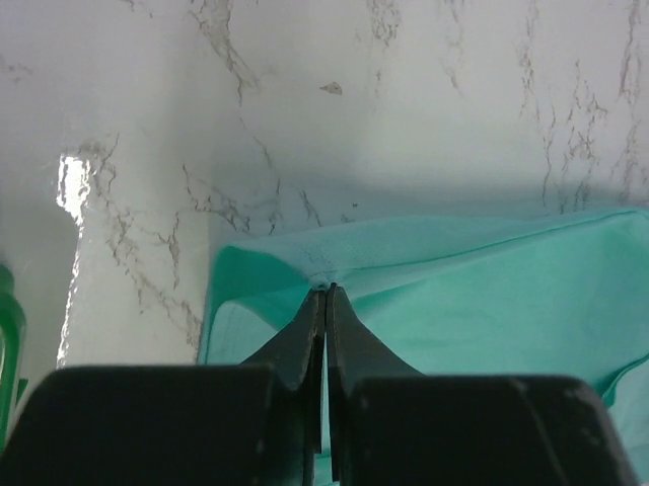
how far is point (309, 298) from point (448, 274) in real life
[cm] Around 16.3 cm.
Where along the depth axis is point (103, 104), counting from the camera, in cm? Maybe 16.1 cm.
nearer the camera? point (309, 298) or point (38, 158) Point (309, 298) is closest.
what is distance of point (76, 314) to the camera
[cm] About 18.0 cm.
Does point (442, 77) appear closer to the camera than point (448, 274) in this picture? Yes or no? yes
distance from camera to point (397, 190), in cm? That's 23.1 cm.
